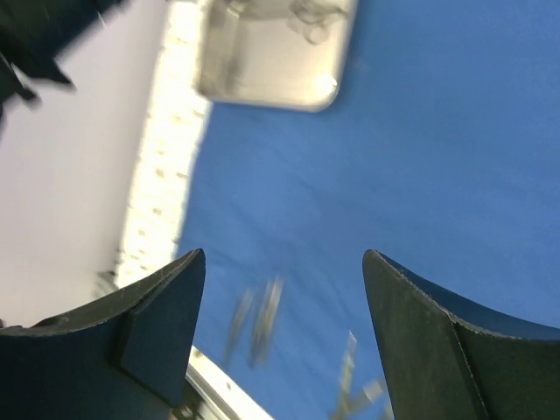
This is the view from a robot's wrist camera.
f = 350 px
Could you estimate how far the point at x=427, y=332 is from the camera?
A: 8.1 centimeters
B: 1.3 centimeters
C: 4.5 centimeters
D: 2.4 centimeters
A
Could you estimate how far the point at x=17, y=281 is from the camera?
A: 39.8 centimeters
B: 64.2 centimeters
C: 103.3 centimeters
B
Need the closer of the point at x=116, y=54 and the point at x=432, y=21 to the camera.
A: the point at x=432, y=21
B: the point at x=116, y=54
A
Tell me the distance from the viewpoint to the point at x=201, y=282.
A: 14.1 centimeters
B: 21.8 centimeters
A
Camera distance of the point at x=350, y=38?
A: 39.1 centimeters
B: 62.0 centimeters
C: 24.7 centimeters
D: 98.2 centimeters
A
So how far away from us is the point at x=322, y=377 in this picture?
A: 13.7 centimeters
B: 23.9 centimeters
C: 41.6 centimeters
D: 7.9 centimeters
C
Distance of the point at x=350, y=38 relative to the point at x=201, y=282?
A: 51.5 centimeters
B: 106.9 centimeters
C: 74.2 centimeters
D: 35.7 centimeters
D
